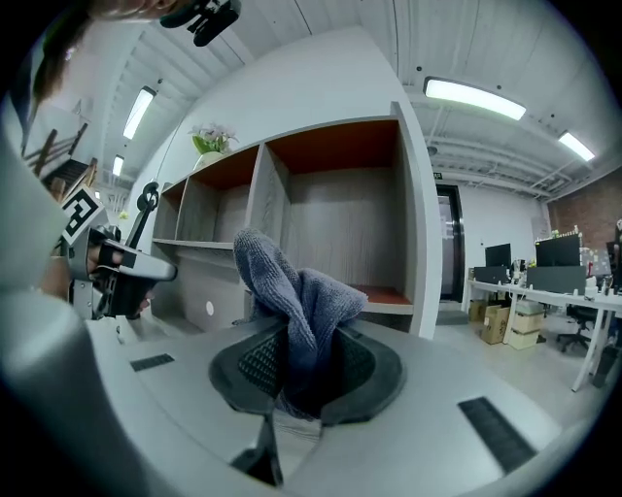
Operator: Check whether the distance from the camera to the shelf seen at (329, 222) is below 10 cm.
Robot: No.
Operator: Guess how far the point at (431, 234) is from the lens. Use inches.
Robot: ~9.7 in.
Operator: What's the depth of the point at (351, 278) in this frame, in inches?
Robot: ~11.5 in.
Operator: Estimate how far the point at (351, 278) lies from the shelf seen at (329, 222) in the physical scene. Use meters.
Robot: ~0.128 m.
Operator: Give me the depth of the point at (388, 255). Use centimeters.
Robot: ~26.9 cm.
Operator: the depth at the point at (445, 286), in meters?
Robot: ~2.131 m.
